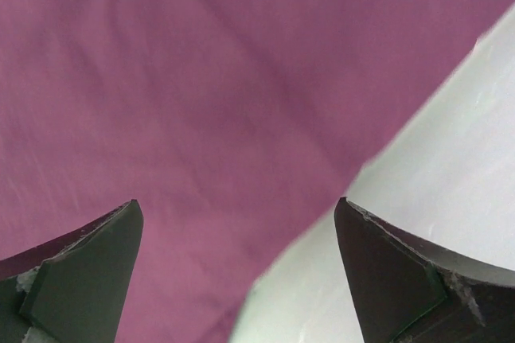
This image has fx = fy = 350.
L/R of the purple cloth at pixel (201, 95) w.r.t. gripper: Left
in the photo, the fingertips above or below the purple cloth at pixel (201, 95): Below
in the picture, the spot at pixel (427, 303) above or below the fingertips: Below
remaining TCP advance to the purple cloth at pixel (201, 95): 3.9 inches
